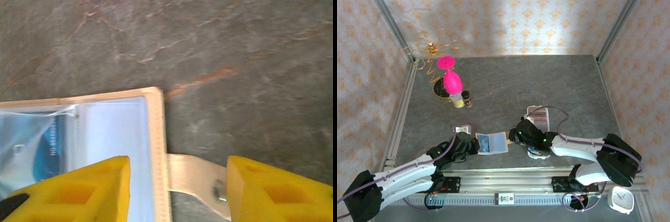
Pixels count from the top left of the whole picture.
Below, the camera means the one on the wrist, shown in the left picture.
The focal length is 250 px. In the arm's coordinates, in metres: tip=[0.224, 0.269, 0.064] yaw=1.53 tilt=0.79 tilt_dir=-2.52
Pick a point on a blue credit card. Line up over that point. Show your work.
Blue credit card: at (32, 146)
Going straight down, the gripper lands at: (227, 149)
Error right in the picture ≈ -0.138 m
Error up in the picture ≈ -0.005 m
Picture right, in the arm's axes = (cos(yaw), sin(yaw)) = (cos(1.53), sin(1.53)) = (0.041, 0.999)
Picture up, in the arm's axes = (-sin(yaw), cos(yaw)) = (-0.999, 0.041)
Move = error right * picture right + error up * picture up = -0.138 * (0.041, 0.999) + (-0.005) * (-0.999, 0.041) = (-0.001, -0.138) m
Target = tip + move = (0.224, 0.269) + (-0.001, -0.138) = (0.223, 0.131) m
Distance to move = sqrt((-0.001)^2 + (-0.138)^2) = 0.138 m
Lined up before the move (within 0.02 m)? 0.138 >= 0.02, so no
